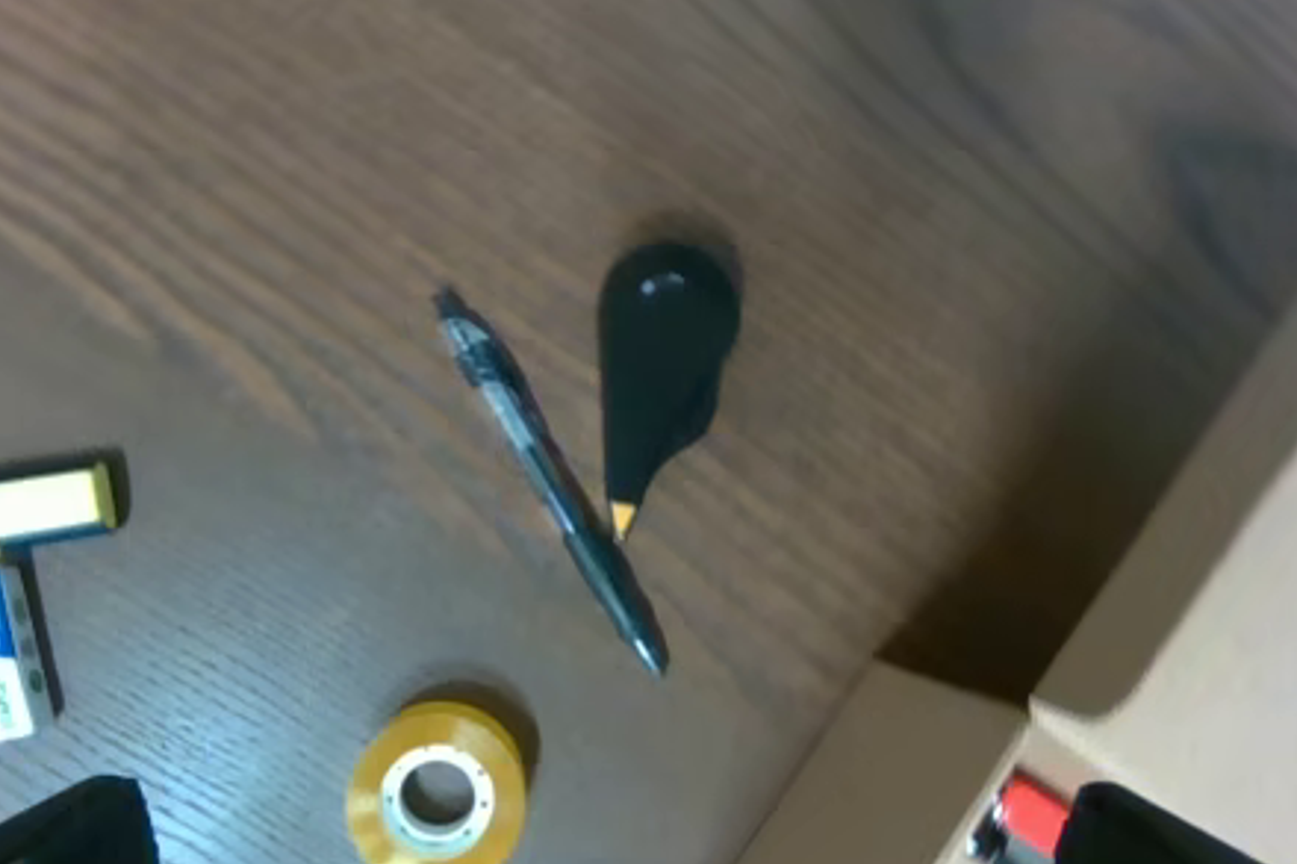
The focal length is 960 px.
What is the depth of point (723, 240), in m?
0.327
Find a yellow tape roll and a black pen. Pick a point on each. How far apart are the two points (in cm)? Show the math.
Yellow tape roll: at (428, 856), depth ≈ 29.7 cm
Black pen: at (481, 355), depth ≈ 31.0 cm
Difference in the image plane ≈ 15.8 cm
Depth difference = 31.0 - 29.7 = 1.3 cm
Total distance = √(difference in the image plane² + depth difference²) = √(15.8² + 1.3²) = 15.9 cm
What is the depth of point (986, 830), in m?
0.319
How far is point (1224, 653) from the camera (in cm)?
23.4
